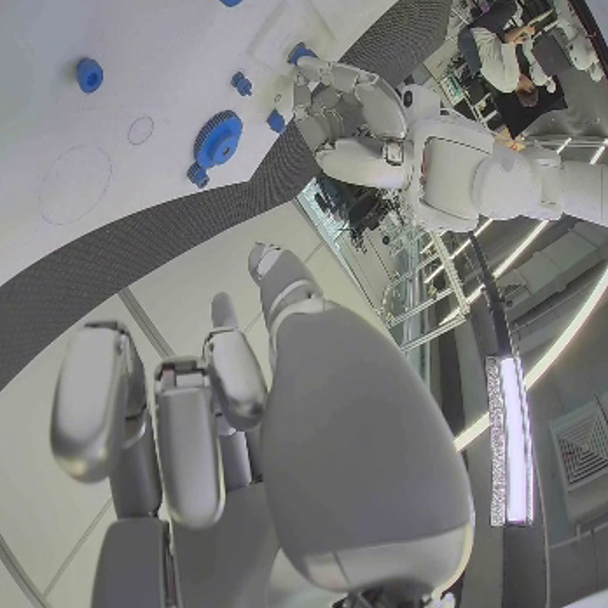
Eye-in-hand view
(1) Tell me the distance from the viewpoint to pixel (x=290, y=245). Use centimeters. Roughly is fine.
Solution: 134 centimeters
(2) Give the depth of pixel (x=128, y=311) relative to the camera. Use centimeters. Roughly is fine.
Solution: 80 centimeters
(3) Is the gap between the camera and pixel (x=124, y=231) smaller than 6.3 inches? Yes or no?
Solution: no
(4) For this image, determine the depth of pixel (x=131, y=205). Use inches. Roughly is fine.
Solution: 8 inches
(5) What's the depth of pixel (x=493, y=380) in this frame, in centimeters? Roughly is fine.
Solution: 52 centimeters
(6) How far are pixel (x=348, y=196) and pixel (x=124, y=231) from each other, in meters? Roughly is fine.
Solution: 1.89 meters
